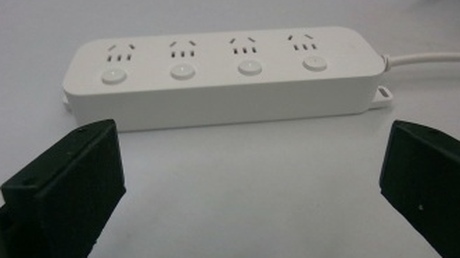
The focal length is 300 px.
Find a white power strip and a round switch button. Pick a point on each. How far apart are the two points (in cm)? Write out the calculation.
White power strip: at (234, 76), depth: about 18.4 cm
Round switch button: at (315, 63), depth: about 19.2 cm
Gap in the image plane: about 5.3 cm
Depth gap = 19.2 - 18.4 = 0.8 cm
Total distance = sqrt(gap in the image plane^2 + depth gap^2) = sqrt(5.3^2 + 0.8^2) = 5.4 cm
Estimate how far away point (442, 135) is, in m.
0.081
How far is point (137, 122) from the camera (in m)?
0.190
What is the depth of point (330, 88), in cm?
18.8
